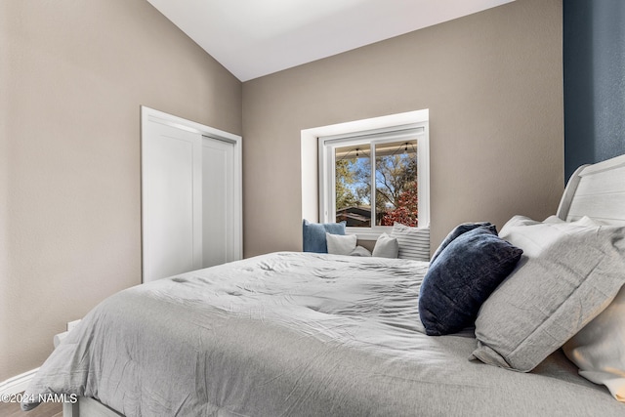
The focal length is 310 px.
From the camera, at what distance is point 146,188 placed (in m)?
2.75

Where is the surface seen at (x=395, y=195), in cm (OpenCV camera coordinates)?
(91, -14, 335)

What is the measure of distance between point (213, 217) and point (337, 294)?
8.28 ft

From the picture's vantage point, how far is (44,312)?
81.9 inches

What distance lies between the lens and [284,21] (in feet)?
9.09

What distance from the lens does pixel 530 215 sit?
236 centimetres

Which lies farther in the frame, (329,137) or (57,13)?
(329,137)

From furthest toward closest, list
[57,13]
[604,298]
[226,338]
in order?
[57,13] > [226,338] > [604,298]

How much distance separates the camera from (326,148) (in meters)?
3.72

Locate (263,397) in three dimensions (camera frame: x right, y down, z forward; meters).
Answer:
(-0.14, 0.53, 0.86)

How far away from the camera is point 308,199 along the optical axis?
3557 mm

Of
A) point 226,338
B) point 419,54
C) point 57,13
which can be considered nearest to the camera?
point 226,338

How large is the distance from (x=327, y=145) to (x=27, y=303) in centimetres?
298

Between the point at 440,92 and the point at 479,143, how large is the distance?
0.55 metres

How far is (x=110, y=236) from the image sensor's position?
2477mm

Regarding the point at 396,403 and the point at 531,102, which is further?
the point at 531,102

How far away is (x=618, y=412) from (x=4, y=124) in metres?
2.95

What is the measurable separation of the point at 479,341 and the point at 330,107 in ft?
9.13

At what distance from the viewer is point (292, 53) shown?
3.19 metres

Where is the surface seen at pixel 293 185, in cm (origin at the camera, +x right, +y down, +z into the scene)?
(-21, -26, 348)

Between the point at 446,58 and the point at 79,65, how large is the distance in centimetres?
289

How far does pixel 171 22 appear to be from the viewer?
2973mm

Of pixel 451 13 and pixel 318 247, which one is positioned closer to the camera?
pixel 451 13
